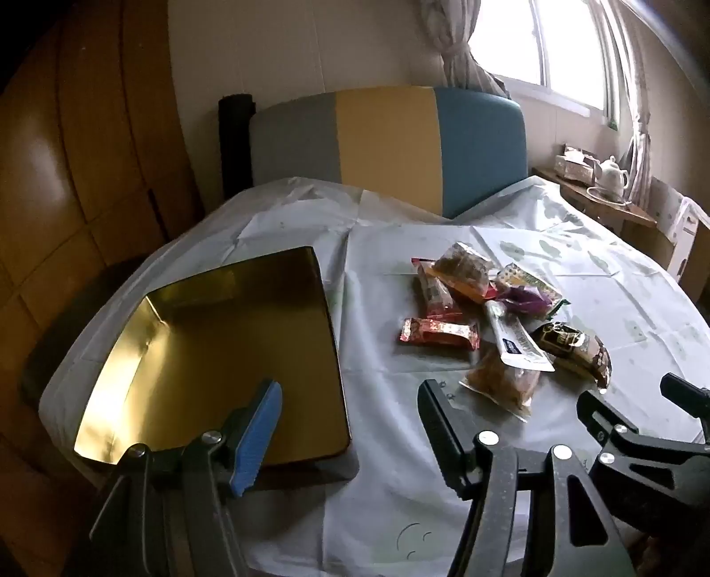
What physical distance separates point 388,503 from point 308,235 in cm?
45.5

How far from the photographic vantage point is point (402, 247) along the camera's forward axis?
1.424 ft

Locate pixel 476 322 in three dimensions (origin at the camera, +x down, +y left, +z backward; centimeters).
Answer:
(1.4, -14.8, -29.0)

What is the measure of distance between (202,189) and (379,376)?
5.015 ft

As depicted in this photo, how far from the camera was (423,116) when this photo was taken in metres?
0.78

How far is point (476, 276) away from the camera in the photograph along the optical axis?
0.995 feet

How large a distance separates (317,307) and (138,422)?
25.5 cm

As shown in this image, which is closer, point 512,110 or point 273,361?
point 273,361

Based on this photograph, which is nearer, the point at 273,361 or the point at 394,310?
the point at 273,361

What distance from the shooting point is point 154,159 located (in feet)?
2.96

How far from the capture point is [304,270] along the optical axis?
35.9 centimetres

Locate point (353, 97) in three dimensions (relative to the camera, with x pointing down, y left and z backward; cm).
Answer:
(-79.0, -2.2, -79.1)

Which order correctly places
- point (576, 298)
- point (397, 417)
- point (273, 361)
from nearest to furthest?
point (397, 417), point (273, 361), point (576, 298)

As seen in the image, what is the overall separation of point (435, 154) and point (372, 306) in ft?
2.67

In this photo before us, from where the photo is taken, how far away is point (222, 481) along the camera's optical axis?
57mm

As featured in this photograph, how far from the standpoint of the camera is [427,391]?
9.7 cm

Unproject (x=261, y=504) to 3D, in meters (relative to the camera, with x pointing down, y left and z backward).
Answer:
(0.147, 0.065, -0.161)

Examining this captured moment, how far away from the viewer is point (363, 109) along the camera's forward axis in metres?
0.81

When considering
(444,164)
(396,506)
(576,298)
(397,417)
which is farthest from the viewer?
(444,164)

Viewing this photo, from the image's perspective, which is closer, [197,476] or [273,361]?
[197,476]

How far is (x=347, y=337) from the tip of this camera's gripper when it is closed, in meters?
0.16

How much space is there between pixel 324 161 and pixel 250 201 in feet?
1.08

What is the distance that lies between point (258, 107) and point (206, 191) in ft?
1.84

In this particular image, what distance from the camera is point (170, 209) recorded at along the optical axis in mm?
1084

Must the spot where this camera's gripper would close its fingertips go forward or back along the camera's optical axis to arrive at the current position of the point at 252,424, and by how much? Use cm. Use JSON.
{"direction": "back", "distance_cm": 5.0}

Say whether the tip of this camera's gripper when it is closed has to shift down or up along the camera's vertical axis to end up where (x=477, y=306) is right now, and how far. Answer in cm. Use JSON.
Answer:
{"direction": "up", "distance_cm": 3.9}

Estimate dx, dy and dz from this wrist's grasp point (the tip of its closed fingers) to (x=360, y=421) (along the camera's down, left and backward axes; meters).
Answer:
(0.057, -0.010, -0.082)
